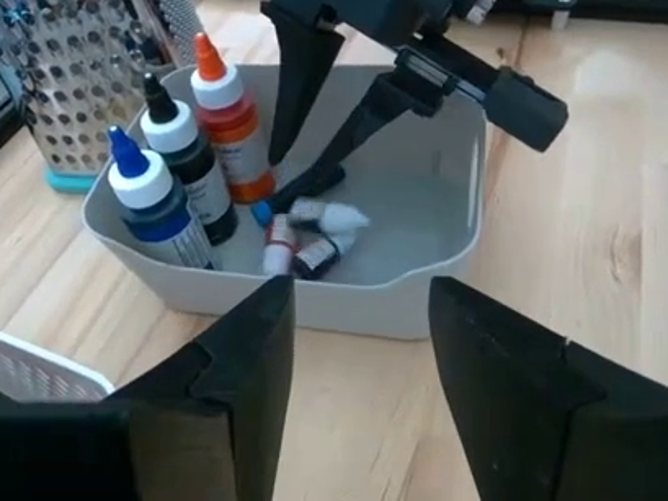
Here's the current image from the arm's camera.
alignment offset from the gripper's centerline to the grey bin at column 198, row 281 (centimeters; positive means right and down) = -7, 7
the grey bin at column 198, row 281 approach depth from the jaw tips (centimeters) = 14
